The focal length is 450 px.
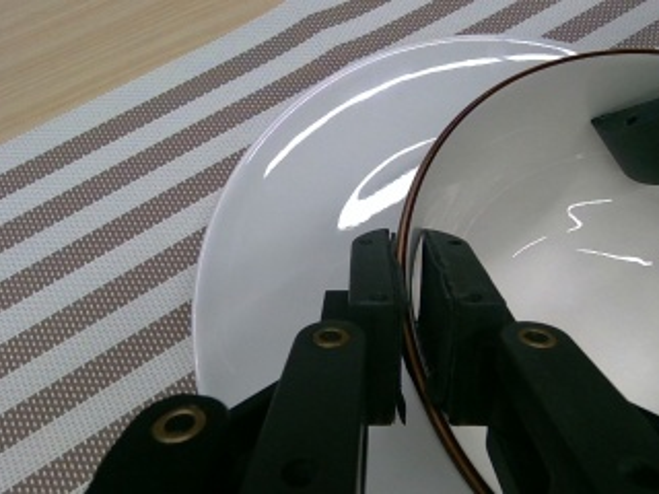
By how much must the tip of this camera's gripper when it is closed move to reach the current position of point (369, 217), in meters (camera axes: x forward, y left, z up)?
(0.048, 0.005, 0.017)

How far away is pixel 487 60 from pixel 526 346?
14.4 cm

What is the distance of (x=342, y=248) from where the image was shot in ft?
0.51

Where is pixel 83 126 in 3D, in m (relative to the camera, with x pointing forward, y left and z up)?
(0.196, 0.103, 0.051)

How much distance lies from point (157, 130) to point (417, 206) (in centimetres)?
14.1

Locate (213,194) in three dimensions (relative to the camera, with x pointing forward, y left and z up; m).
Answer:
(0.177, 0.045, 0.020)

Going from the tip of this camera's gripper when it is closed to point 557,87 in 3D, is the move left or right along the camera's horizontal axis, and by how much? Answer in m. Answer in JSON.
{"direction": "right", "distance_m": 0.030}

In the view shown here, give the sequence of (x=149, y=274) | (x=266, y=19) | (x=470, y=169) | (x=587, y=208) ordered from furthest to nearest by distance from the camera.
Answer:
(x=266, y=19) > (x=149, y=274) > (x=587, y=208) > (x=470, y=169)

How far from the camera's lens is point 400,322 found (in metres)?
0.07

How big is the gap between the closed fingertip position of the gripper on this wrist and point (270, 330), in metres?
0.06

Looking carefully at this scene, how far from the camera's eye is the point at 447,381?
0.234ft

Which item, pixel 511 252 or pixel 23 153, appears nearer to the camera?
pixel 511 252

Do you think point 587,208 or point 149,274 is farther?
point 149,274

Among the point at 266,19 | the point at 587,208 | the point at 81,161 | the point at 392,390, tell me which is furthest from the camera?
the point at 266,19

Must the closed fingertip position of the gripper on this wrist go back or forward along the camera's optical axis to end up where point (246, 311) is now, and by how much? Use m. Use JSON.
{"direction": "forward", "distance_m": 0.034}

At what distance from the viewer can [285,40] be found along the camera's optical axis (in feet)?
0.67

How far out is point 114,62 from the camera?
0.21 m

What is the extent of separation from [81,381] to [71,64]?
0.472 feet

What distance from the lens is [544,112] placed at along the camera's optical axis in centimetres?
10.0

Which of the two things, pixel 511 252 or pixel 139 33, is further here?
pixel 139 33

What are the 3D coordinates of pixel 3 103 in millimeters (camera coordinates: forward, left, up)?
(205, 142, 62)

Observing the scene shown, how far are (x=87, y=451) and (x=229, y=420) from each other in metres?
0.11

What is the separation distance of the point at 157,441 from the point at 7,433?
0.13 metres

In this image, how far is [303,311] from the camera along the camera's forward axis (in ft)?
0.48

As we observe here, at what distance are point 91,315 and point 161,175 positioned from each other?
5.8 centimetres

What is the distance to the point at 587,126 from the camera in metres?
0.11

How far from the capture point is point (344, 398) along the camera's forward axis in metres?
0.06
